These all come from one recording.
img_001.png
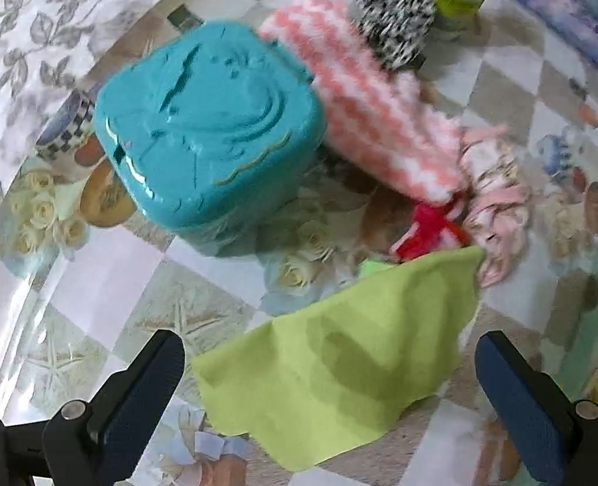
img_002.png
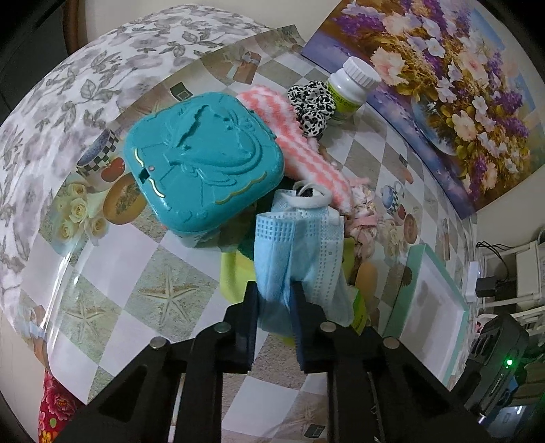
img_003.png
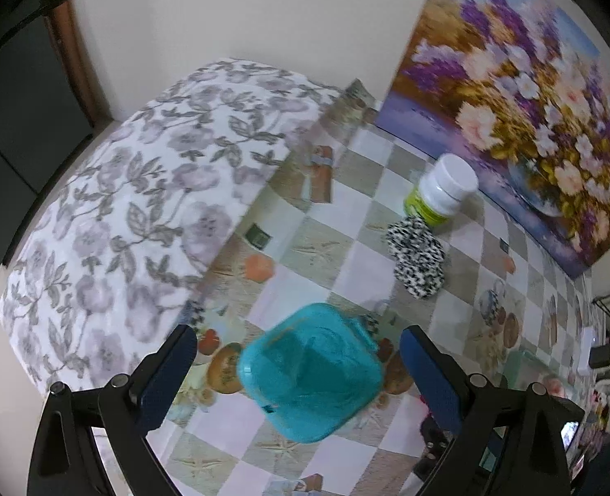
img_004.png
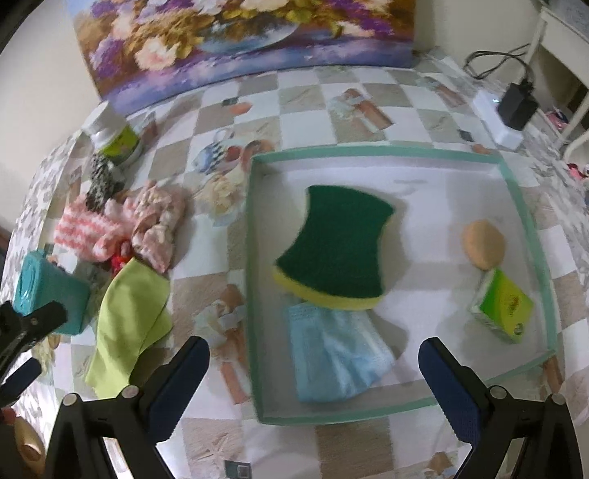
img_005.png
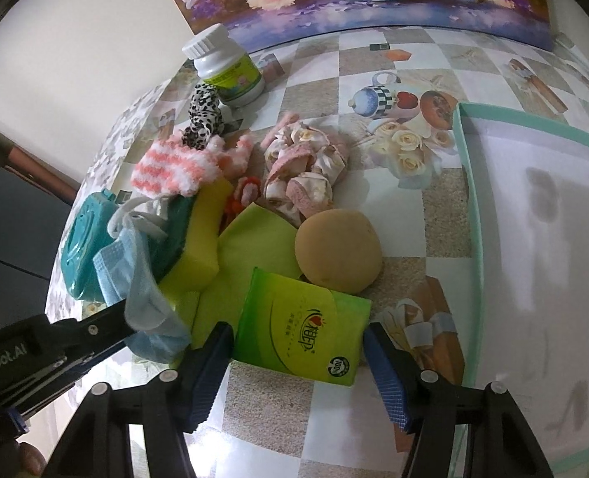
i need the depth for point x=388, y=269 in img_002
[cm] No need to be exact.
24 cm

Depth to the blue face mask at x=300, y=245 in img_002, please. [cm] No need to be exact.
11 cm

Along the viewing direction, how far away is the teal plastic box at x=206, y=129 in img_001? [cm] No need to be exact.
12 cm

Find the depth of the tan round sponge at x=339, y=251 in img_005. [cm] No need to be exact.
13 cm

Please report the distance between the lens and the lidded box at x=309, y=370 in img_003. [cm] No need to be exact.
14 cm

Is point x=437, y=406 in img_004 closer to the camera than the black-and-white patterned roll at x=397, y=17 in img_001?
Yes

